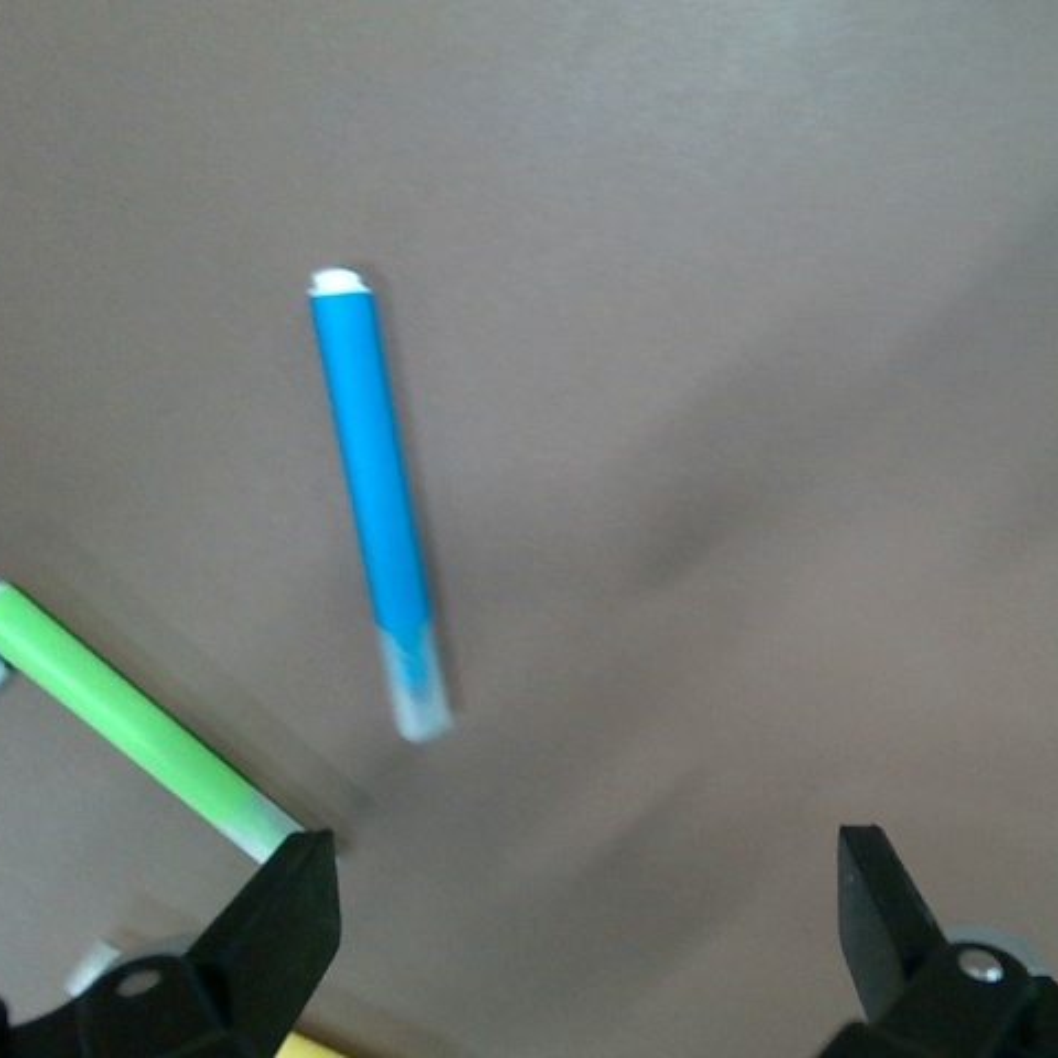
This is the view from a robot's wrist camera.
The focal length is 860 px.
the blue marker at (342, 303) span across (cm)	1.5
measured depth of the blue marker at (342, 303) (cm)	21.2
